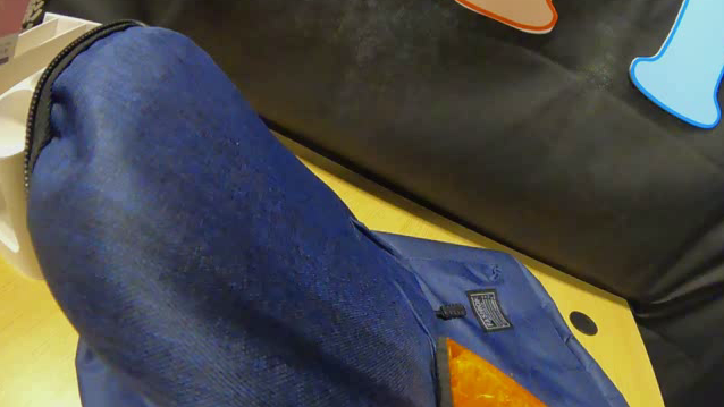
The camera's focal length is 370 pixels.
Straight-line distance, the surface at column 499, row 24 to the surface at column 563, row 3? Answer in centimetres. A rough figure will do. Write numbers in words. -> Nine centimetres
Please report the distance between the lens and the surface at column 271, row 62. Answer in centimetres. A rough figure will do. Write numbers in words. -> Fifty-three centimetres
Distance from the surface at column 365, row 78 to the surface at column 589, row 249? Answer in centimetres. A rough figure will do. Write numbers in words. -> Forty-eight centimetres
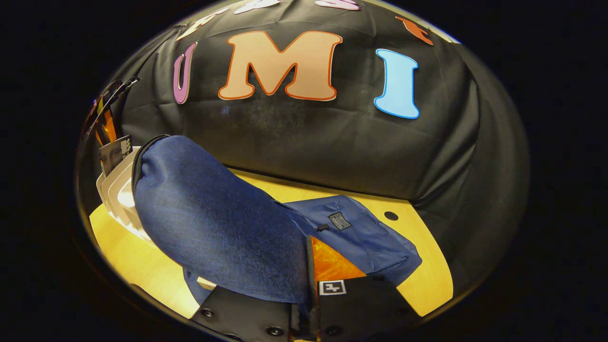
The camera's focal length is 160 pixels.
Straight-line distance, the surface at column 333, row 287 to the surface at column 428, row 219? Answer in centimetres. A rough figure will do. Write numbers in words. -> Seventy-eight centimetres
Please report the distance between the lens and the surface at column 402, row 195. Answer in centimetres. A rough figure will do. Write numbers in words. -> Fifty-seven centimetres
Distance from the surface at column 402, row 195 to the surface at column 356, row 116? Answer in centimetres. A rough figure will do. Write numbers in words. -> Forty-three centimetres
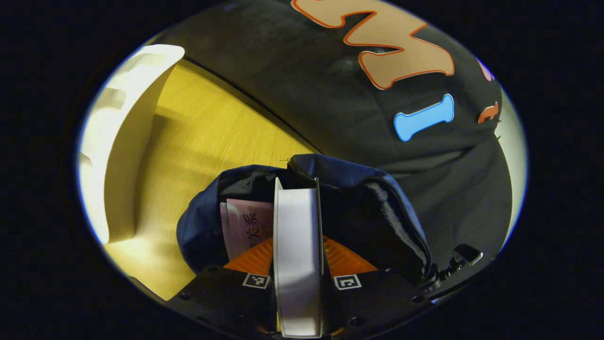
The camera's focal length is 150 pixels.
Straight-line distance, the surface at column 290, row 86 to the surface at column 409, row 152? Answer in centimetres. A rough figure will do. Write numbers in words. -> Thirty-nine centimetres
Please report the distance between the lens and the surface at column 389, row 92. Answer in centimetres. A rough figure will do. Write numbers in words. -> Twenty-five centimetres
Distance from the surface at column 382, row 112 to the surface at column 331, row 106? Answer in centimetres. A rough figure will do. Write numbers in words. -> Twelve centimetres
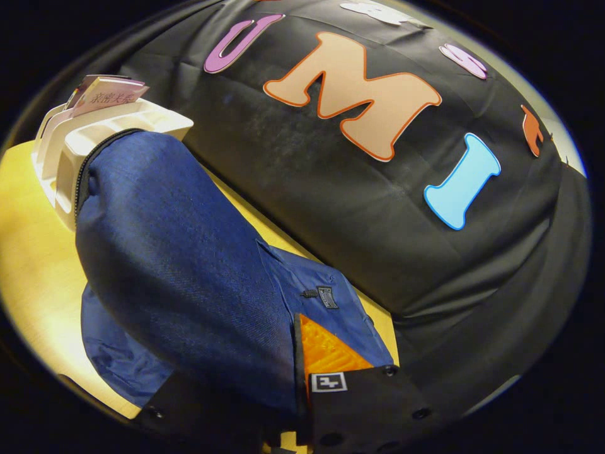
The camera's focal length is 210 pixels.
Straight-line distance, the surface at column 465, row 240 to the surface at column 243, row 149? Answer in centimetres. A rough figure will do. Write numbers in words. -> Seventy-three centimetres
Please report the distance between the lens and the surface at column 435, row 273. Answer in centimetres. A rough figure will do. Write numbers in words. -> Fifty-four centimetres
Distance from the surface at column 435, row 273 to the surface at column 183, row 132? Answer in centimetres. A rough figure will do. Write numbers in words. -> Seventy-eight centimetres
